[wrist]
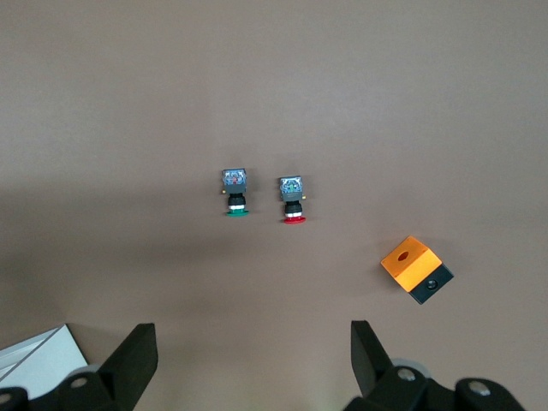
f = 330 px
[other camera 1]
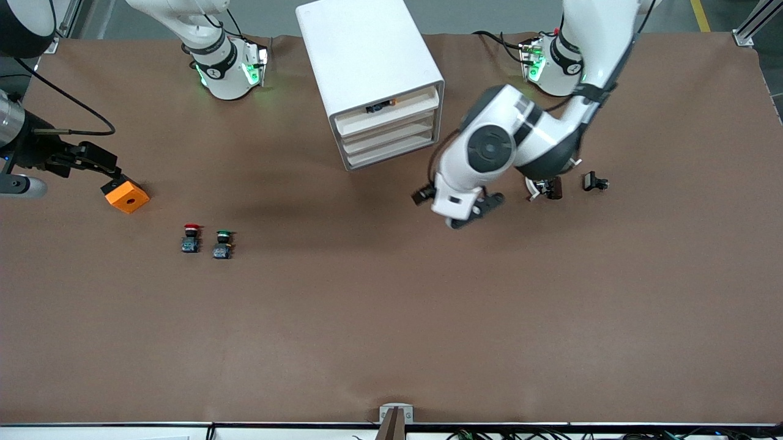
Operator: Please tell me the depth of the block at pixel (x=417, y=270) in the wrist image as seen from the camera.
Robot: approx. 50.7 cm
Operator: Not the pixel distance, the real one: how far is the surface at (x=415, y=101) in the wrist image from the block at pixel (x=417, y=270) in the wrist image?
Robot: approx. 26.8 cm
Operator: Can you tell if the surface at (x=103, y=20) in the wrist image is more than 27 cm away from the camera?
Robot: yes
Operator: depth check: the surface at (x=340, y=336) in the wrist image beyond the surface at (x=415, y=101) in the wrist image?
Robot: yes
